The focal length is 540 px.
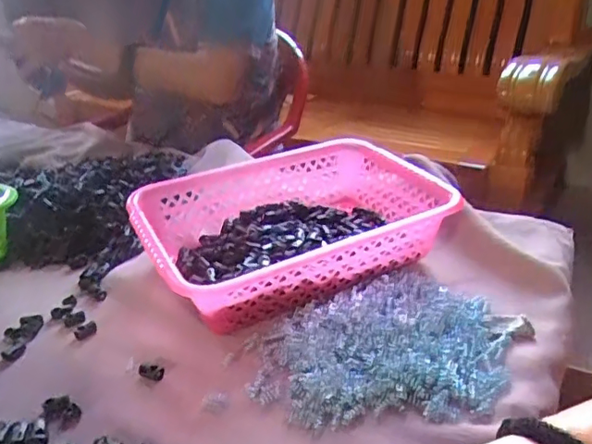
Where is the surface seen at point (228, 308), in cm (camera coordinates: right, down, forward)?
(-5.9, 7.5, 47.0)

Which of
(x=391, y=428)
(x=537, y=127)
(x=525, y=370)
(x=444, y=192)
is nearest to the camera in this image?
(x=391, y=428)

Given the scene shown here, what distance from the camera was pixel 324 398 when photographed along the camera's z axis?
41.2 cm

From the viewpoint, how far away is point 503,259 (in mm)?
572

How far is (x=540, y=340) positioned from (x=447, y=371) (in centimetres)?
10.4

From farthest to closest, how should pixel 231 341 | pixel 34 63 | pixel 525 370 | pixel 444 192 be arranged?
pixel 34 63 → pixel 444 192 → pixel 231 341 → pixel 525 370

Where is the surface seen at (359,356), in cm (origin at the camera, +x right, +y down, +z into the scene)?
(5.2, 10.9, 44.2)

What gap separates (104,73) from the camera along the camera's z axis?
1.04m

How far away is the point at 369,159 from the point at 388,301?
235mm

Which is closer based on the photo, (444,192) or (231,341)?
(231,341)

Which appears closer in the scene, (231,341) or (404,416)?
(404,416)

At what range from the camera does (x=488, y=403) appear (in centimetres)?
41.0

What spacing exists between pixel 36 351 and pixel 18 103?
75.8 cm

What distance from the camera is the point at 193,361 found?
18.31 inches

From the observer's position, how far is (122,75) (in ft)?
3.36

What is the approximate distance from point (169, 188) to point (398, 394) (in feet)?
1.10

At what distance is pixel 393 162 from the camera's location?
66.1 centimetres

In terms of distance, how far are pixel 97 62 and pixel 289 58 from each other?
402 mm

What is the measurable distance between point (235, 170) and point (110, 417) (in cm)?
31.0

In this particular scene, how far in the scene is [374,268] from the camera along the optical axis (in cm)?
55.0

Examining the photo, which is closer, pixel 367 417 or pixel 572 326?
pixel 367 417

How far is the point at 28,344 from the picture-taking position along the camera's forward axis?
1.627ft

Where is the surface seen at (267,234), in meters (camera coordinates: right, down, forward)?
(-0.030, 0.013, 0.586)
